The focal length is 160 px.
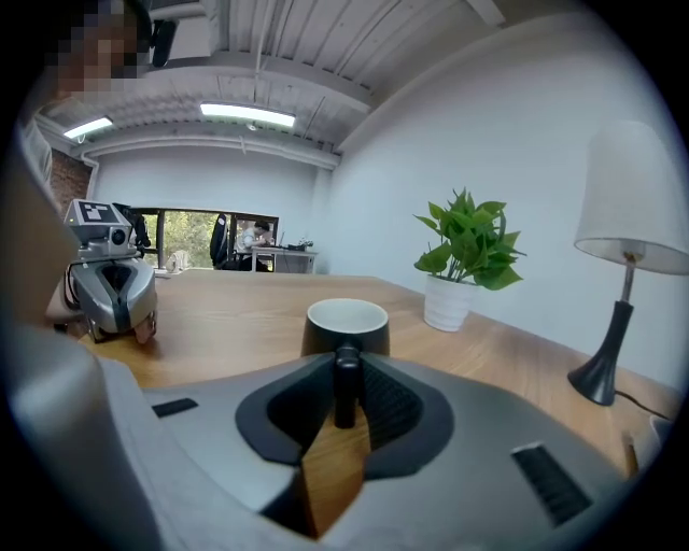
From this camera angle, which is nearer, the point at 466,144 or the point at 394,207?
the point at 466,144

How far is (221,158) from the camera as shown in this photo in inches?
81.71

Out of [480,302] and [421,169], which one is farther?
[421,169]

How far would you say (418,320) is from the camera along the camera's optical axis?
326 millimetres

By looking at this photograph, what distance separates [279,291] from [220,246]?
2438 mm

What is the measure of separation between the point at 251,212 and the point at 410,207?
2659 mm

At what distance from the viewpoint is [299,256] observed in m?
2.940

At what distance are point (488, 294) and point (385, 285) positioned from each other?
58.2 cm

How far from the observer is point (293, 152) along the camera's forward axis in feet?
7.374

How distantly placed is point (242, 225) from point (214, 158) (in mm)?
1351

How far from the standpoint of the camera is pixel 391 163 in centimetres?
135.9

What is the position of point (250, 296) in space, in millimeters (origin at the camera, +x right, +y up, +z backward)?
(-212, -53, -327)

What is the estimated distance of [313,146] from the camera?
8.686ft

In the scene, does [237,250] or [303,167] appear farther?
[303,167]

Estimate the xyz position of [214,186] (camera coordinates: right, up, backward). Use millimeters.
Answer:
(-2283, 1491, -2169)

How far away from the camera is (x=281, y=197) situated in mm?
2724

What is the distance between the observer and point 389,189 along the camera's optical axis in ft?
4.561

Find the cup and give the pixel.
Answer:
(346, 327)
